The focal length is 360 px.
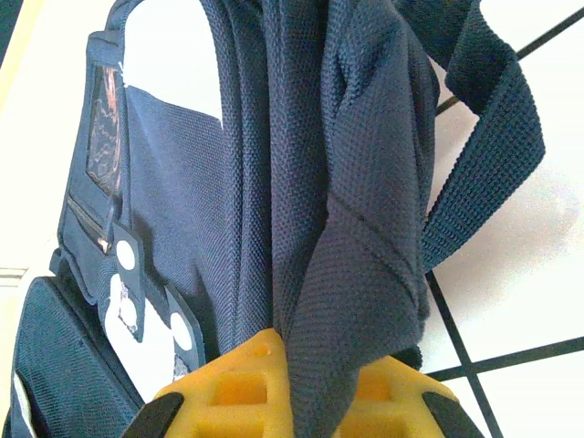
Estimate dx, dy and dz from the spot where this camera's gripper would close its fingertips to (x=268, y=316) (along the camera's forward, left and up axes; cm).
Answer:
(0.4, 0.8, 0.9)

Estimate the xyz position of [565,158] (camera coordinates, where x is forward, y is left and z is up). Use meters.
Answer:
(0.122, -0.094, 0.022)

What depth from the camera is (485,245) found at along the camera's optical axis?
0.135 metres

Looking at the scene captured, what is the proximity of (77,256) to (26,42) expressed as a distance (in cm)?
20.5

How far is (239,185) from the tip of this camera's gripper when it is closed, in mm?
47

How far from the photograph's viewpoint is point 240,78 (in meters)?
0.093

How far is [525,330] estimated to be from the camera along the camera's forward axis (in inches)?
4.84

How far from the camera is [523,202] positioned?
129 millimetres

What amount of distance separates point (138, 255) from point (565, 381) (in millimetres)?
172

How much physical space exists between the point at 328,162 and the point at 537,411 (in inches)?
4.38

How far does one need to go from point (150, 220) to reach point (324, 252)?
0.119 m

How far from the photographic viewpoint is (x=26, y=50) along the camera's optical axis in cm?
32.0

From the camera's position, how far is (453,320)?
0.456 ft

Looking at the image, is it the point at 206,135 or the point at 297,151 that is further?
the point at 206,135

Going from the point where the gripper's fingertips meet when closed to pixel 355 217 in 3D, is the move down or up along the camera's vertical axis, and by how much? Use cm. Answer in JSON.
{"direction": "up", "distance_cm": 3.5}

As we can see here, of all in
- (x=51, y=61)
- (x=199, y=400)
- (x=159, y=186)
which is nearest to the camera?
(x=199, y=400)

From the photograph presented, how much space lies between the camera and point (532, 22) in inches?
5.32

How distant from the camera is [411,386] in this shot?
0.064 metres

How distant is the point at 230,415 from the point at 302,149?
0.054m

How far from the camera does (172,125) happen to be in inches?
5.39

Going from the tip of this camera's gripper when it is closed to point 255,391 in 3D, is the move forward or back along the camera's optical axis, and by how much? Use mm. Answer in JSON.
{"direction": "back", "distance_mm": 23}

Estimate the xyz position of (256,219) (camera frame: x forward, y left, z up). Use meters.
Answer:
(0.094, 0.009, 0.001)

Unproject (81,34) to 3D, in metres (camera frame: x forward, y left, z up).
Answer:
(0.315, 0.186, 0.167)

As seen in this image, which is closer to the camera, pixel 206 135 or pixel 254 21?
pixel 254 21

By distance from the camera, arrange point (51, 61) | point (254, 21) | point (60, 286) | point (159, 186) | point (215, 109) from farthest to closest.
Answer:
point (51, 61), point (60, 286), point (159, 186), point (215, 109), point (254, 21)

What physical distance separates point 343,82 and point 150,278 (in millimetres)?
129
